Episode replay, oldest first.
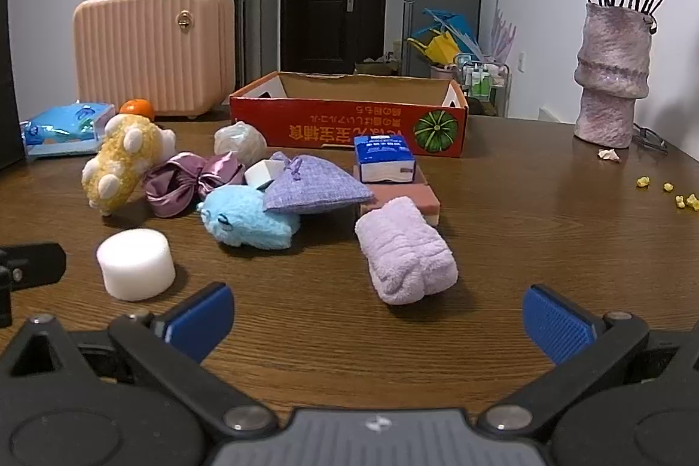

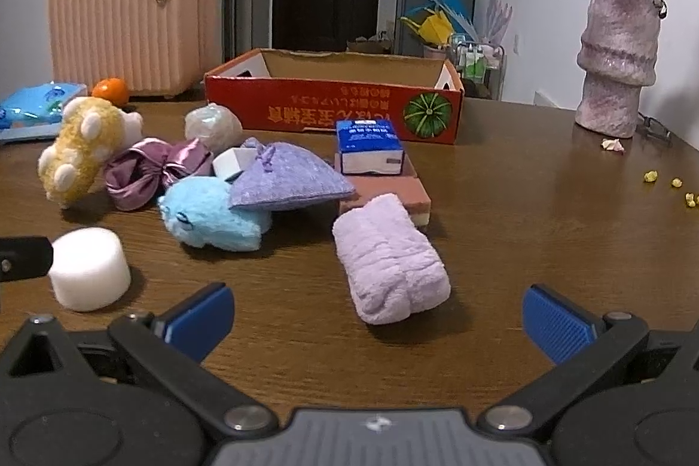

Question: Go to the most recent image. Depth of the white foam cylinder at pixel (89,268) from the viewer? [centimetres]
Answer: 23.3cm.

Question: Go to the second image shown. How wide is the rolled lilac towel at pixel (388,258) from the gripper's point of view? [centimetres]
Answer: 5.1cm.

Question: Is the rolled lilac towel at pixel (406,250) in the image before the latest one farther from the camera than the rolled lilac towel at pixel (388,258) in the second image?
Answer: Yep.

